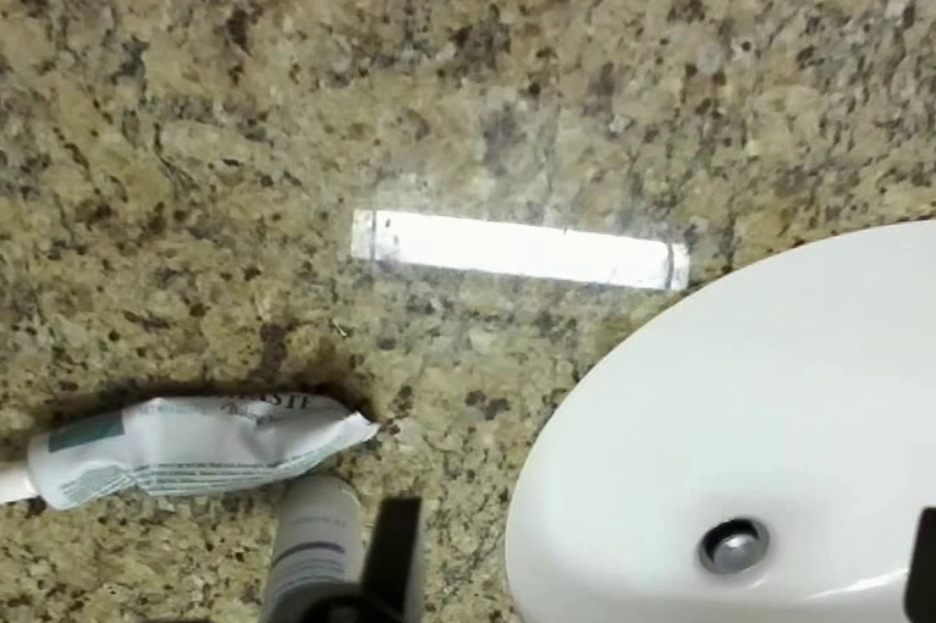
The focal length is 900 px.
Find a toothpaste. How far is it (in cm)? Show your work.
Pixel: (186, 446)
Opposite edges: (26, 462), (376, 425)
Apparent size = √((376 − 26)² + (462 − 425)²) = 352 px
Actual size ≈ 14.5 cm
Distance from the camera = focal length × actual size ÷ apparent size = 900 × 14.5 ÷ 352 = 37.1 cm
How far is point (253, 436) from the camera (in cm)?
38.3
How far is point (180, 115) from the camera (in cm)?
33.9
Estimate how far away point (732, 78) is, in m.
0.351
